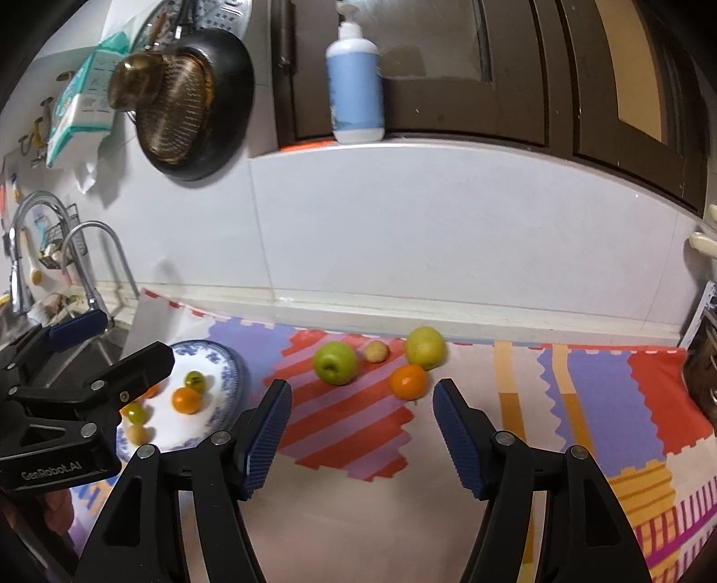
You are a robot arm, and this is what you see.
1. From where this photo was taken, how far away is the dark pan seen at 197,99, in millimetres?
201
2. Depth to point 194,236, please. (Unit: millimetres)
364
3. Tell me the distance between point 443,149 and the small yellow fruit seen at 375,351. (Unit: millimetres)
239
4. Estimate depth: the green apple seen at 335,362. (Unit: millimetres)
288
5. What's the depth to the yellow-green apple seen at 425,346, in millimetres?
298
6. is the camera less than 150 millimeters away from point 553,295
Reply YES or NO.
NO
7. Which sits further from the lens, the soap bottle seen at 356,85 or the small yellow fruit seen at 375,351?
small yellow fruit
